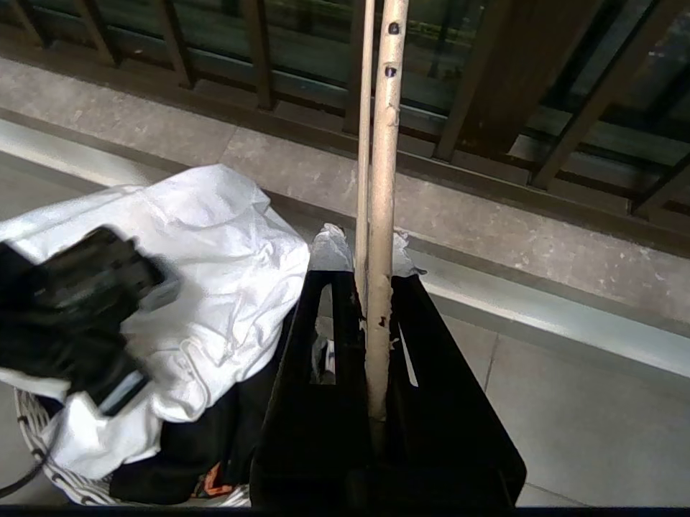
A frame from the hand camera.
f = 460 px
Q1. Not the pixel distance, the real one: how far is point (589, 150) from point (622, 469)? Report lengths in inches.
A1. approx. 21.3 in

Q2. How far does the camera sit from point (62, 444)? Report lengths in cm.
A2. approx. 46.1 cm

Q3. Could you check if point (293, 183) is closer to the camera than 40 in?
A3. yes

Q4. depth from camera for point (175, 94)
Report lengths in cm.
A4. approx. 68.6 cm

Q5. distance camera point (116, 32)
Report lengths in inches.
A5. approx. 25.9 in

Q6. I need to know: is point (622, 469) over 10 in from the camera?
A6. yes

